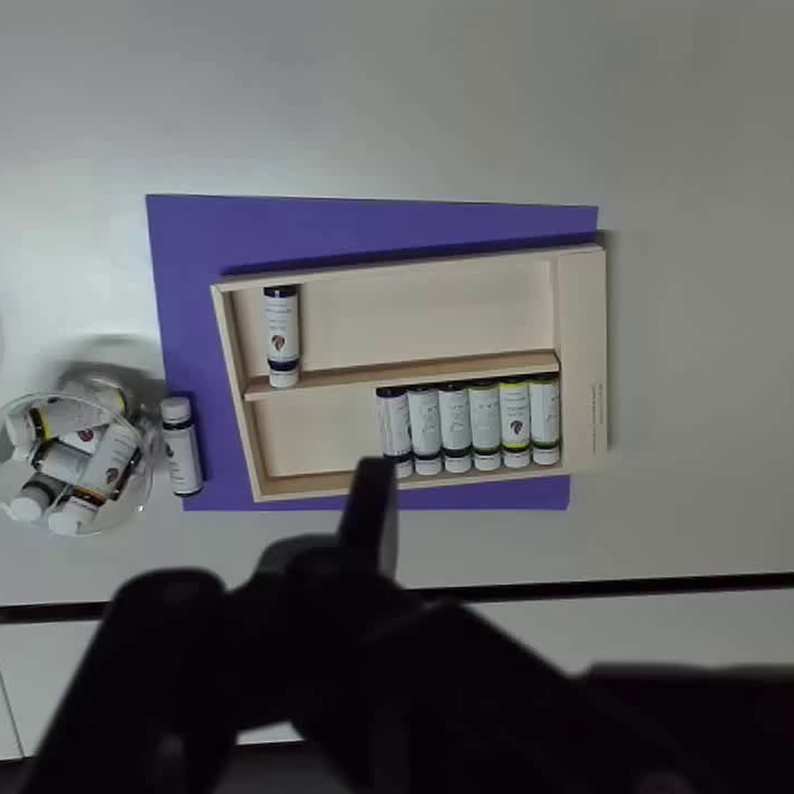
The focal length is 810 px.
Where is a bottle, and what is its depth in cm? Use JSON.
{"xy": [176, 411], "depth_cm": 61.9}
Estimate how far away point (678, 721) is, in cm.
8.8
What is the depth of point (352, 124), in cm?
56.8
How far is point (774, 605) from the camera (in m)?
0.772
